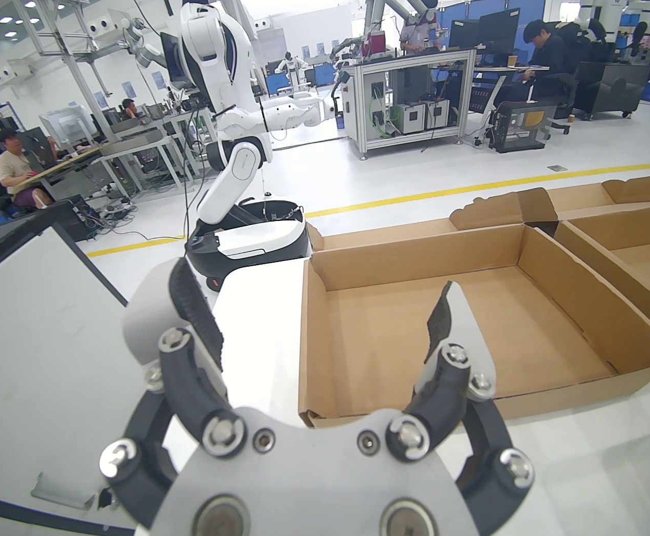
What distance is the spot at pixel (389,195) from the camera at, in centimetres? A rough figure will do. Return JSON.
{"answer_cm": 218}
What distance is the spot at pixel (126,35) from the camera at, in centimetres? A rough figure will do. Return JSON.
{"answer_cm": 237}
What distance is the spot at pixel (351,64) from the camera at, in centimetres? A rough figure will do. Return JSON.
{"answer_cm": 252}
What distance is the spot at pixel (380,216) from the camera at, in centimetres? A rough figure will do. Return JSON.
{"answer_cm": 194}
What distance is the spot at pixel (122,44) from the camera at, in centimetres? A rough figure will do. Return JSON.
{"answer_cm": 263}
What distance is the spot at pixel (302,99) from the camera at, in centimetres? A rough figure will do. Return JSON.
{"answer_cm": 99}
